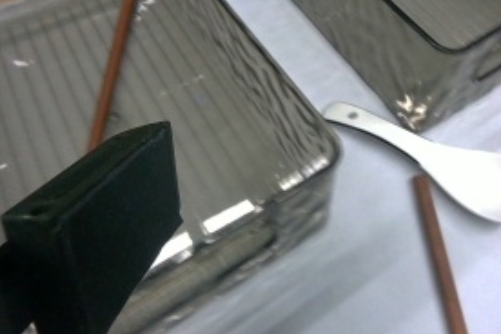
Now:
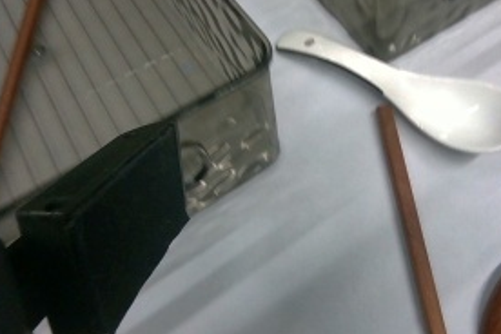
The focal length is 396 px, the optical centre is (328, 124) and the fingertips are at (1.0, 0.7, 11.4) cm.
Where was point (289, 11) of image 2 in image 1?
[332, 83]
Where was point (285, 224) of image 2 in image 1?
[335, 283]
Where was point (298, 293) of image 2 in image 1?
out of view
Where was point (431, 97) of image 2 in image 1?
[462, 169]
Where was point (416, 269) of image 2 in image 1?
[453, 330]
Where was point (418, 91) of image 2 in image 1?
[451, 164]
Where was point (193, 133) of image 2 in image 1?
[274, 214]
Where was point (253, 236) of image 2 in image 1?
[307, 294]
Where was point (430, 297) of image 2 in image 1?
out of view
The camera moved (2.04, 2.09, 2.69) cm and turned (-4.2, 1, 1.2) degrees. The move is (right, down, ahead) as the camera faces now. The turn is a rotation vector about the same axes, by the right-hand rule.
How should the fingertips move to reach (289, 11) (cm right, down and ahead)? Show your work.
Match in image 1: (332, 83)
Lens distortion: small
Without the rotation = (332, 83) rotated by (4.2, -1, -1.2) degrees = (324, 53)
Parallax in y = 53 - 11 = 42 px
Pixels from centre = 53 - 124 = -71 px
Depth = (focal length * move down - pixels from centre * move ahead) / parallax = (396 * 2.09 - (-71) * 2.69) / 42 = (827.64 - (-190.99)) / 42 = 1018.63 / 42 = 24.3 cm
Right of the camera = (x - centre x) * depth / focal length = (289 - 328) * 24.3 / 396 = -2.4 cm
Down from the camera = (y - centre y) * depth / focal length = (11 - 124) * 24.3 / 396 = -6.9 cm
Offset = (right, down, depth) - fingertips = (-2.4, -6.9, 24.3) - (1.0, 0.7, 11.4) = (-3.4, -7.6, 12.9) cm
Between the fingers? no
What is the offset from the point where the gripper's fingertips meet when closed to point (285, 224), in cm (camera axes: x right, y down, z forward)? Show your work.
Match in image 1: (335, 283)
Lens distortion: small
Without the rotation = (335, 283) rotated by (4.2, -1, -1.2) degrees = (331, 250)
Parallax in x = 331 - 285 = 46 px
Pixels from centre = 331 - 328 = 3 px
Depth = (focal length * move right - pixels from centre * move ahead) / parallax = (396 * 2.04 - 3 * 2.69) / 46 = (807.84 - 8.07) / 46 = 799.77 / 46 = 17.4 cm
Right of the camera = (x - centre x) * depth / focal length = (285 - 328) * 17.4 / 396 = -1.9 cm
Down from the camera = (y - centre y) * depth / focal length = (224 - 124) * 17.4 / 396 = 4.4 cm
Offset = (right, down, depth) - fingertips = (-1.9, 4.4, 17.4) - (1.0, 0.7, 11.4) = (-2.9, 3.7, 6.0) cm
Between the fingers? no
